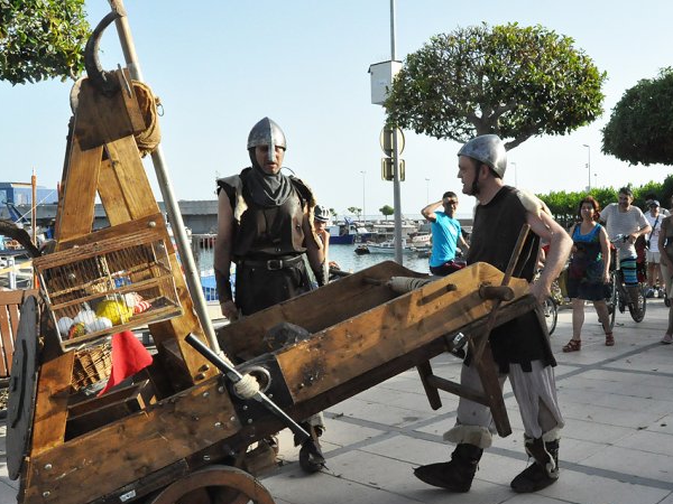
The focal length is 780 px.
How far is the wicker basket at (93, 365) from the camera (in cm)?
396.1
